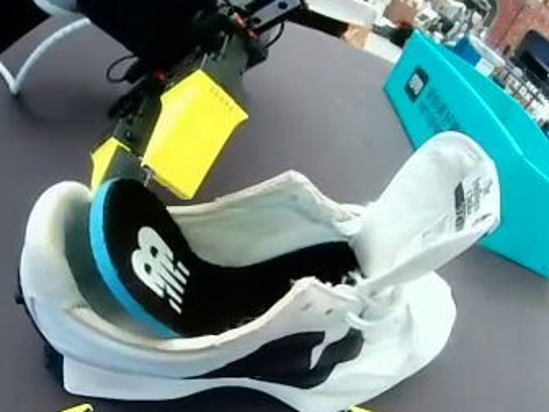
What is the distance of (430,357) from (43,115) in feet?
1.385

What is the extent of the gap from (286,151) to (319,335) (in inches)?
9.94

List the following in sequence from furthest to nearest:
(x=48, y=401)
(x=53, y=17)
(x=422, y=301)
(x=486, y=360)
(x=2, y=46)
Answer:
(x=2, y=46), (x=53, y=17), (x=486, y=360), (x=422, y=301), (x=48, y=401)

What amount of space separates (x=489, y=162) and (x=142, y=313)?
0.509 feet

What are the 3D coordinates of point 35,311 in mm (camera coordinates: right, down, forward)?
(-99, 39, 112)

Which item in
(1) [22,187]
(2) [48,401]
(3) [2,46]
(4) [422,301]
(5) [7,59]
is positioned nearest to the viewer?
(2) [48,401]

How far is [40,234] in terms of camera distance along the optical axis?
99 mm

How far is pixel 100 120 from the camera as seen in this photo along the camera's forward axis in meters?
0.319

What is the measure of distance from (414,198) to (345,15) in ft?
5.333

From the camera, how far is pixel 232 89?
0.430 ft

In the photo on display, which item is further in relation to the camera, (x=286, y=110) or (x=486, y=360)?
(x=286, y=110)

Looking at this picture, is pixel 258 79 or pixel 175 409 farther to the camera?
pixel 258 79

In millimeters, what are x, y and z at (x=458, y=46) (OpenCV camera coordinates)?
(2501, -2275, 3826)

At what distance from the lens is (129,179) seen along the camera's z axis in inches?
5.14

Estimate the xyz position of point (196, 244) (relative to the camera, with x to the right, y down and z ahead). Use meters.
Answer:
(-0.039, 0.019, 0.169)

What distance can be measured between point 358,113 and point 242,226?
0.396 metres

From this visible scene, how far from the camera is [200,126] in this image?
0.402 feet

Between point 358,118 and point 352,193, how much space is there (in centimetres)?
18.0

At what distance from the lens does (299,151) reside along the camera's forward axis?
38.1 centimetres

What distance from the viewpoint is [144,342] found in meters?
0.119

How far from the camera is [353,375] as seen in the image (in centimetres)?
17.8

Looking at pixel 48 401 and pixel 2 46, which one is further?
pixel 2 46

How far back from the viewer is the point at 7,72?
1.076ft
